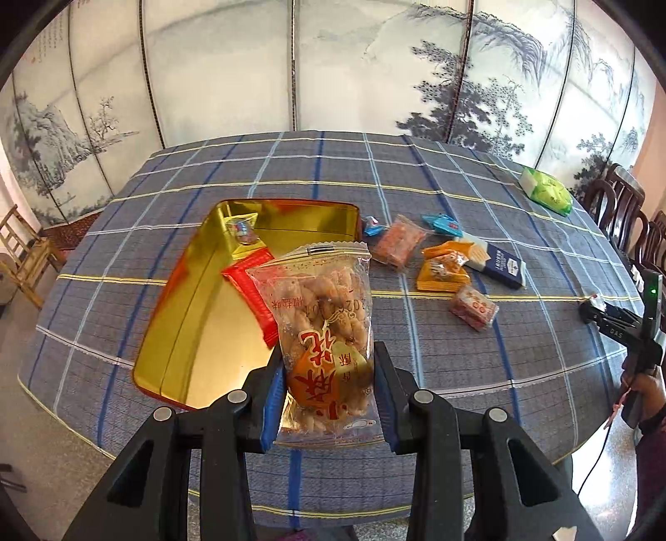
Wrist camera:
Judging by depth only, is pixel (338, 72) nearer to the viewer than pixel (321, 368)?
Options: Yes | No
No
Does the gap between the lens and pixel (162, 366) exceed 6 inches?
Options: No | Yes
Yes
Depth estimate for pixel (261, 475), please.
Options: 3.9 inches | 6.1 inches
6.1 inches
